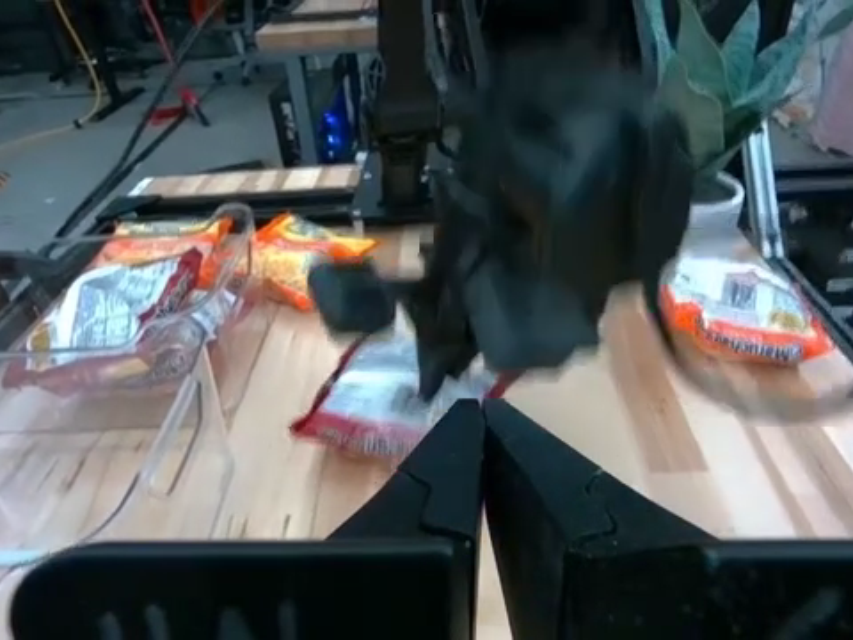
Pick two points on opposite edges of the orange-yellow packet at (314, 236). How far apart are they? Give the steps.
Real size ≈ 12.0 cm
Edges: (265, 226), (369, 249)
Apparent size = √((369 − 265)² + (249 − 226)²) = 107 px
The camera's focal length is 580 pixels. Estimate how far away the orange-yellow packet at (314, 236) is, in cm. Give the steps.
Distance from the camera = focal length × real size ÷ apparent size = 580 × 12.0 ÷ 107 = 65.0 cm
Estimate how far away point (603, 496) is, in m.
0.067
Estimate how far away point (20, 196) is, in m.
3.017
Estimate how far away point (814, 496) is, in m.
0.360
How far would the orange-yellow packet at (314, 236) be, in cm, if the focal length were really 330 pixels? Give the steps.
Distance from the camera = focal length × real size ÷ apparent size = 330 × 12.0 ÷ 107 = 37.0 cm
